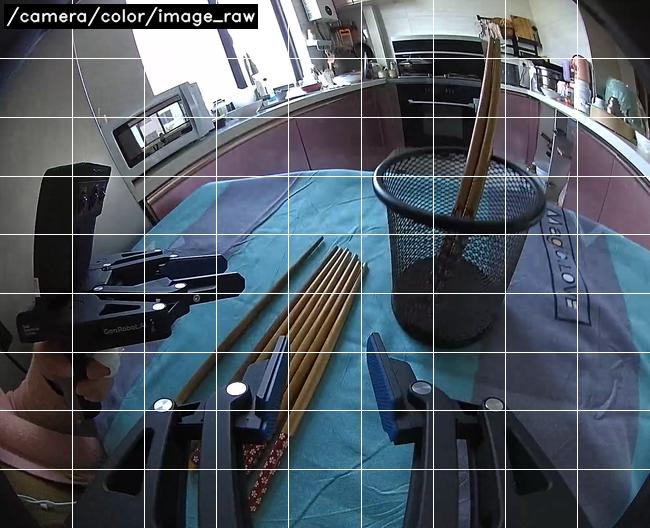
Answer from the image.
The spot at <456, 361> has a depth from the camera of 136 mm.
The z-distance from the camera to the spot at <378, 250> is 221 mm.
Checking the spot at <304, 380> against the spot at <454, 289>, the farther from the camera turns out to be the spot at <304, 380>.
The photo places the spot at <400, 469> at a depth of 100 mm.
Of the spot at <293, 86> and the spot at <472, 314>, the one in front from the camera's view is the spot at <472, 314>.
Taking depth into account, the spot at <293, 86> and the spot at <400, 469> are 2331 mm apart.
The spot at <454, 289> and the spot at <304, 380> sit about 105 mm from each other.
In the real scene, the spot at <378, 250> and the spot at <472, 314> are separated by 115 mm, point to point.
